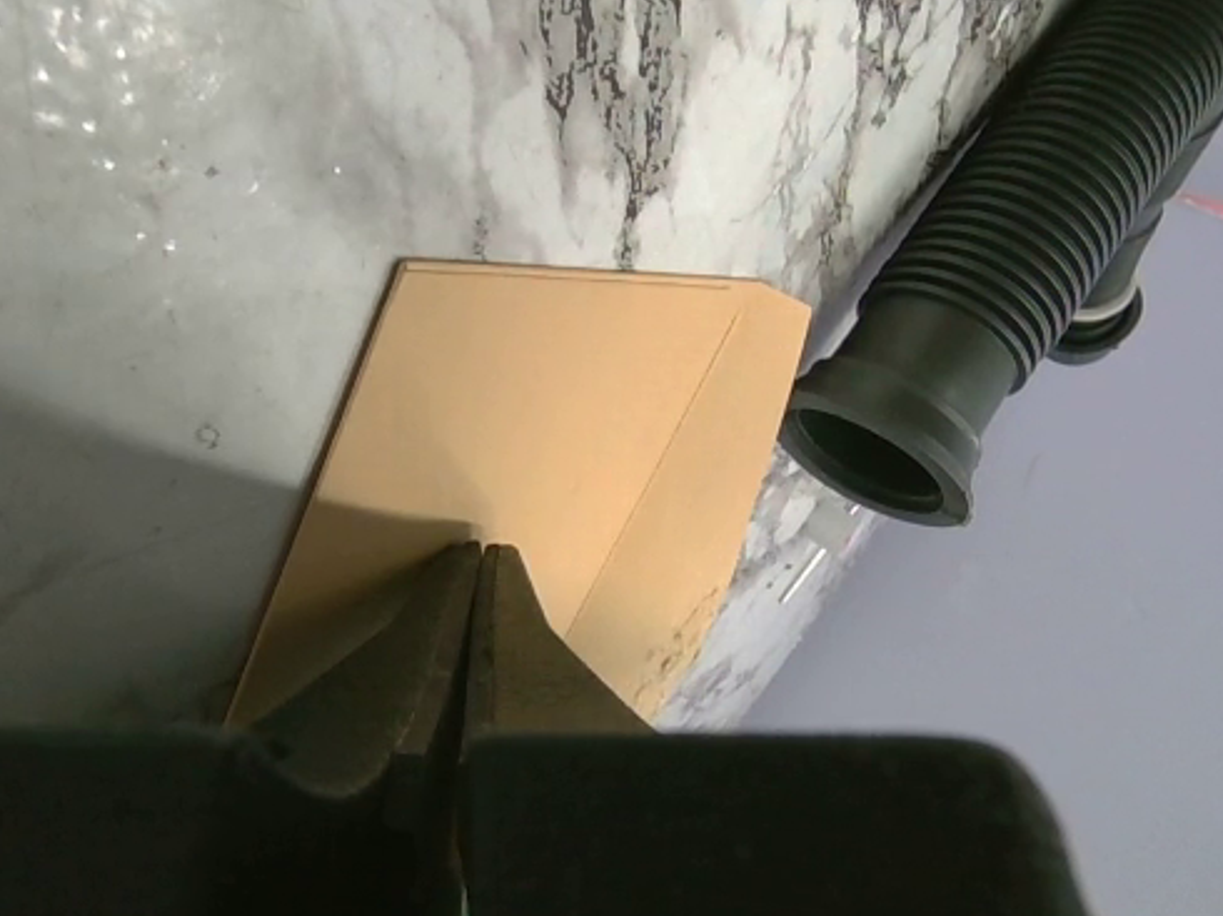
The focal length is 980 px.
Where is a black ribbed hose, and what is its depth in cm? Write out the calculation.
Position in the image: (987, 280)
Endpoints: (952, 175), (1104, 270)
Span in pixels = √((1104 - 952)² + (270 - 175)²) = 179 px
True span ≈ 4.4 cm
Depth = focal length · true span / span in pixels = 980 · 4.4 / 179 = 24.1 cm
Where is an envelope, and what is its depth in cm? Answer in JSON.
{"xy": [580, 418], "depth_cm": 15.5}
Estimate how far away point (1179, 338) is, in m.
0.81
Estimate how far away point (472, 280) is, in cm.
11.0
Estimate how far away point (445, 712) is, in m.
0.09
